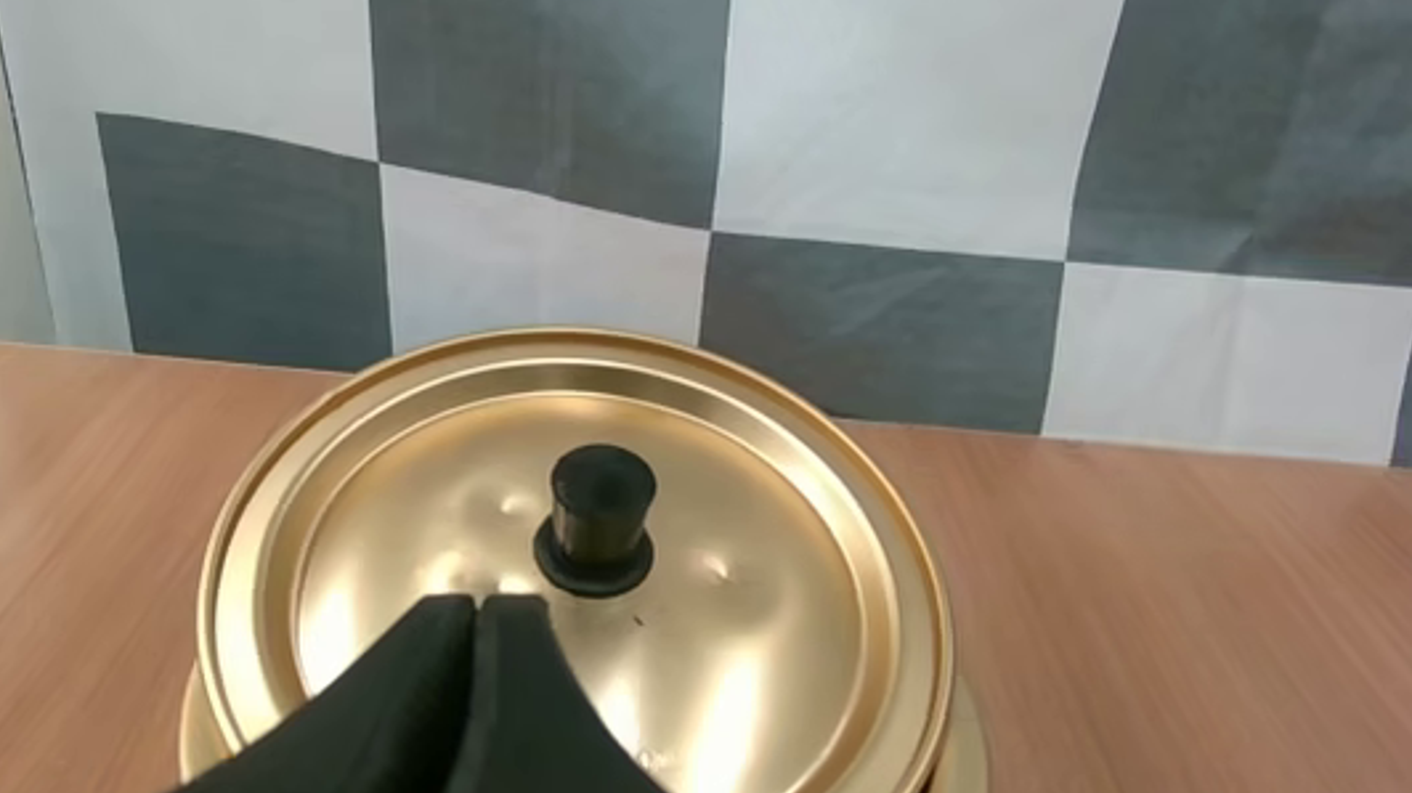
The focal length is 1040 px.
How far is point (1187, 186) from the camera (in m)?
0.434
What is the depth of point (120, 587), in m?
0.337
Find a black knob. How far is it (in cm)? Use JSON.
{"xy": [590, 547], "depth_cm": 22.1}
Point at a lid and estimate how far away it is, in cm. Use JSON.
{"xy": [731, 568], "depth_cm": 23.8}
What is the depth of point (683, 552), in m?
0.239
